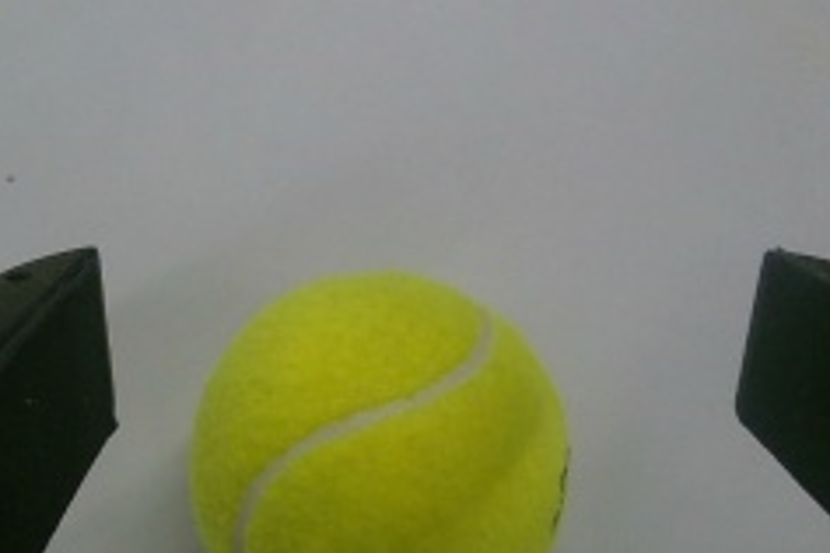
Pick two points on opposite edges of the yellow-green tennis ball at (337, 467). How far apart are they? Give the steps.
Actual span ≈ 5.9 cm
Opposite edges: (194, 467), (565, 467)
Span in the image = 565 − 194 = 371 px
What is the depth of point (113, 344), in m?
0.171
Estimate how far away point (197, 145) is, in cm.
19.4
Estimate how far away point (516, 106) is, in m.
0.219
